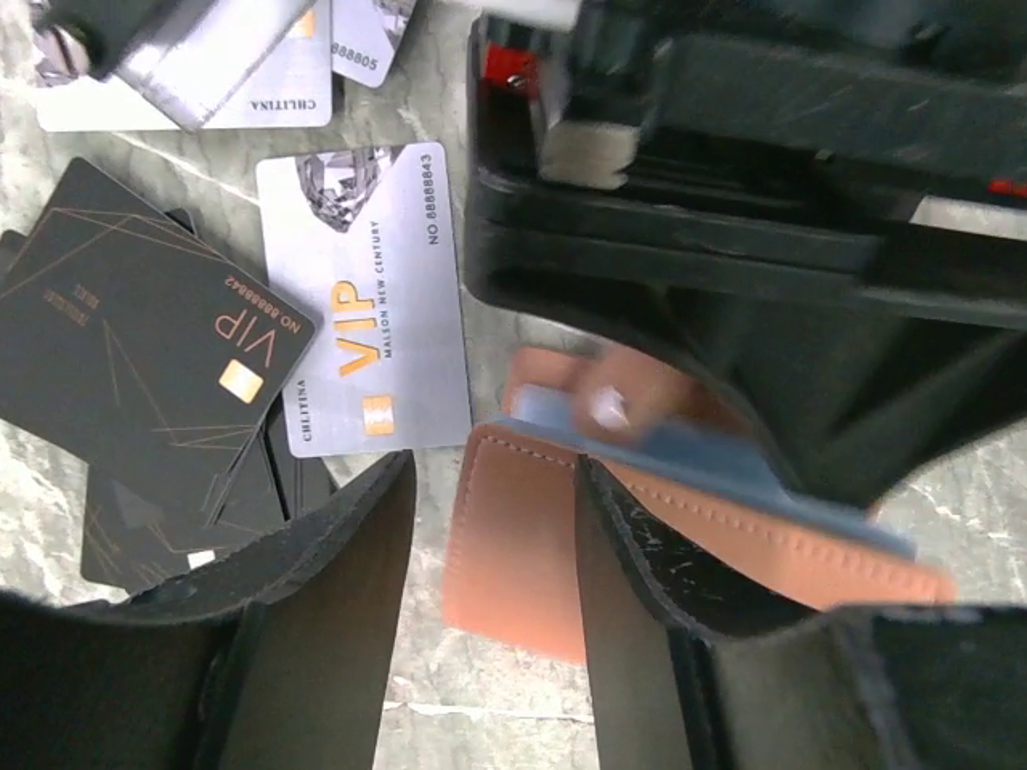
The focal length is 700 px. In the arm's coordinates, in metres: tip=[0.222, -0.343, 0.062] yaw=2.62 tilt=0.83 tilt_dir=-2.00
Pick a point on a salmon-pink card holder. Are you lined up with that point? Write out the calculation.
Salmon-pink card holder: at (525, 554)
Spot straight below the gripper: (500, 461)
Gap right in the image ≈ 0.005 m
Gap up in the image ≈ -0.023 m
Image right, in the arm's axes = (cos(yaw), sin(yaw)) = (cos(2.62), sin(2.62)) = (-0.867, 0.498)
Image up, in the arm's axes = (-sin(yaw), cos(yaw)) = (-0.498, -0.867)
Move = gap right * image right + gap up * image up = 0.005 * (-0.867, 0.498) + (-0.023) * (-0.498, -0.867) = (0.007, 0.022) m
New position = tip + move = (0.222, -0.343) + (0.007, 0.022) = (0.229, -0.321) m
Distance to move = sqrt(0.007^2 + 0.022^2) = 0.023 m
Lined up (within 0.02 m)? 0.023 >= 0.02, so no
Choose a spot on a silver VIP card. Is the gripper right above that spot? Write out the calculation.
Silver VIP card: at (365, 297)
Spot straight below the gripper: (500, 461)
Gap right in the image ≈ -0.044 m
Gap up in the image ≈ 0.040 m
Image right, in the arm's axes = (cos(yaw), sin(yaw)) = (cos(2.62), sin(2.62)) = (-0.867, 0.498)
Image up, in the arm's axes = (-sin(yaw), cos(yaw)) = (-0.498, -0.867)
Move = gap right * image right + gap up * image up = -0.044 * (-0.867, 0.498) + 0.040 * (-0.498, -0.867) = (0.018, -0.057) m
New position = tip + move = (0.222, -0.343) + (0.018, -0.057) = (0.240, -0.400) m
Distance to move = sqrt(0.018^2 + (-0.057)^2) = 0.060 m
Lined up (within 0.02 m)? 0.060 >= 0.02, so no
